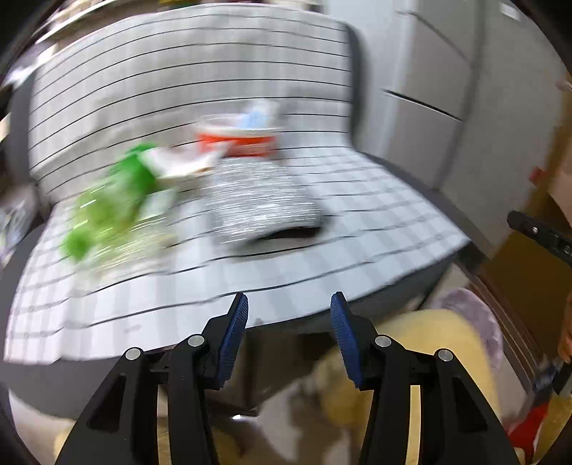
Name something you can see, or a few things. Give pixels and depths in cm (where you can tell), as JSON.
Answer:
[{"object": "black underside", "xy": [293, 232]}, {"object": "green plastic bottle", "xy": [107, 200], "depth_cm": 16.6}, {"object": "orange-and-white paper bowl", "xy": [235, 142], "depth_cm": 28.1}, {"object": "grey chair seat", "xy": [43, 386]}, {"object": "checked cloth", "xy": [321, 107], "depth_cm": 40.6}, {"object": "pink-lined waste bin", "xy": [475, 315]}]

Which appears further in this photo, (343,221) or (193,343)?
(343,221)

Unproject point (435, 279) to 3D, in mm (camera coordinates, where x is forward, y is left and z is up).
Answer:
(222, -180, -43)

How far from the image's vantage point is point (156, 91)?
25.3 centimetres

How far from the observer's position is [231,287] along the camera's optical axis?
17.1cm

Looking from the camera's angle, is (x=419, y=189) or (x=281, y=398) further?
(x=281, y=398)

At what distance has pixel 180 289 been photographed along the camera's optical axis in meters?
0.164

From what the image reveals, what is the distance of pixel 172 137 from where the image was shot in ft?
1.077

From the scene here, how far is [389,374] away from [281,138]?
44.7cm

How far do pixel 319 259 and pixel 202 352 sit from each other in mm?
153

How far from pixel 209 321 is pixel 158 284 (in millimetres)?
106

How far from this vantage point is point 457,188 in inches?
32.02

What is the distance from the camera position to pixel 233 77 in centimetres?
30.8

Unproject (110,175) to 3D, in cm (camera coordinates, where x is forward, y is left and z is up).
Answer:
(18.1, 20.2, 7.8)

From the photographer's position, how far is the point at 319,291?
0.593 feet

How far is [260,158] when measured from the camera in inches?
9.65

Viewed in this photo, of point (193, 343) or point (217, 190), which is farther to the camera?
point (217, 190)

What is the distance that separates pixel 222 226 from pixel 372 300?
5.74 inches
